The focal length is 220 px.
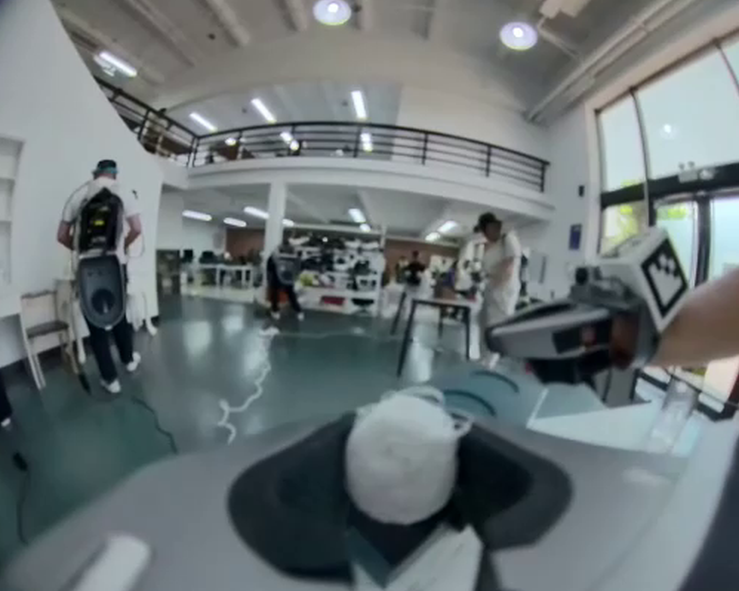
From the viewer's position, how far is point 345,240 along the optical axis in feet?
13.329

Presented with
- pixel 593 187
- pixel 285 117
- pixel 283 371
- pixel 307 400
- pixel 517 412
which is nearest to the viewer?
pixel 517 412

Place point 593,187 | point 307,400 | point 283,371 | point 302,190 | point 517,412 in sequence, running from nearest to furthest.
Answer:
1. point 517,412
2. point 307,400
3. point 283,371
4. point 593,187
5. point 302,190

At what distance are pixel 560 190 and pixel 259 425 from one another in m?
5.278

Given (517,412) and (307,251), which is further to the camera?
(307,251)

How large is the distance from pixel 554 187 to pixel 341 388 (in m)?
4.928

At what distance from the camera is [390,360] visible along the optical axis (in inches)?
87.34

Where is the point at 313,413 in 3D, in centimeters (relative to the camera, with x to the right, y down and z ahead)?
(-36.8, 74.2, 130.1)

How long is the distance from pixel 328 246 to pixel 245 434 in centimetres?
342.0

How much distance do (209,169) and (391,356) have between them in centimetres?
494.1

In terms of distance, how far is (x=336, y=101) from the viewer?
17.453 feet

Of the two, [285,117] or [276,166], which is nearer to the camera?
[276,166]

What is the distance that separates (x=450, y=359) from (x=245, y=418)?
6.651 ft

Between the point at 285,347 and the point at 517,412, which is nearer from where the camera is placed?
the point at 517,412

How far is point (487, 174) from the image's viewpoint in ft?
11.562

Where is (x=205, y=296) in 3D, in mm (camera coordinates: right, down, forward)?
(-3818, 10, 4667)

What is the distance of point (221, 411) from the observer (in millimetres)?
1190

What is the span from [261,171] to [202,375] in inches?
147.02

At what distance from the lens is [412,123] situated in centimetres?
358.9

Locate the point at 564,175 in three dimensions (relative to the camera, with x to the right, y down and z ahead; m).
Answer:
(3.460, -2.251, 2.877)

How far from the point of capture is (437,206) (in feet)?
16.322

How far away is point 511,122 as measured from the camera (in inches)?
131.85

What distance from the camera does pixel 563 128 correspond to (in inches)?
107.66
